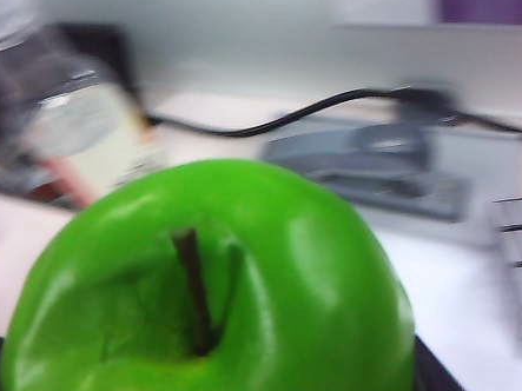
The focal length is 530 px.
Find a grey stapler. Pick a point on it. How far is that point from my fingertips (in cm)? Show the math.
Where the fingertips would meet: pixel (206, 343), depth: about 9.6 cm
Grey stapler: pixel (376, 165), depth: about 32.0 cm
Ahead = object depth - fingertip depth = 32.0 - 9.6 = 22.4 cm
Right of the fingertips: about 8.0 cm
Down from the fingertips: about -1.9 cm
Distance = sqrt(ahead^2 + right^2 + down^2) = sqrt(22.4^2 + 8.0^2 + (-1.9)^2) = 23.9 cm
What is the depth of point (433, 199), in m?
0.332
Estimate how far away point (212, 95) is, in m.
0.480
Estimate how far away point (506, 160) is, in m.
0.344
